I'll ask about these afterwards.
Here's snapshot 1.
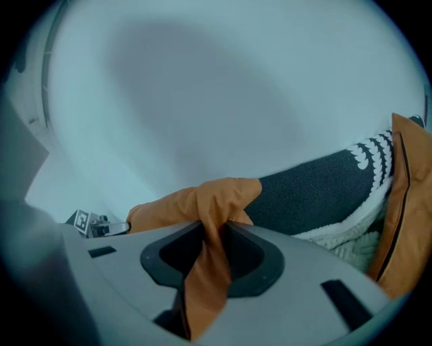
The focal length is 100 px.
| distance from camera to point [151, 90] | 7.1 inches |
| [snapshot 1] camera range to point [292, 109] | 6.3 inches |
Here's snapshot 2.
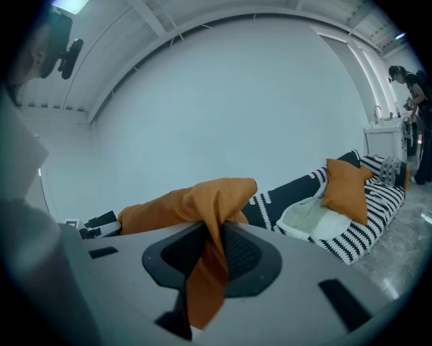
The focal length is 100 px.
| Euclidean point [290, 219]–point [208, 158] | 33.4 inches |
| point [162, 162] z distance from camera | 39.6 inches |
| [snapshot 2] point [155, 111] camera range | 36.4 inches |
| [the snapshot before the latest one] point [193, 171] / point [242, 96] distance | 9.2 inches |
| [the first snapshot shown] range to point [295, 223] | 8.7 inches |
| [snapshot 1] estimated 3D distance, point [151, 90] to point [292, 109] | 12.5 inches |
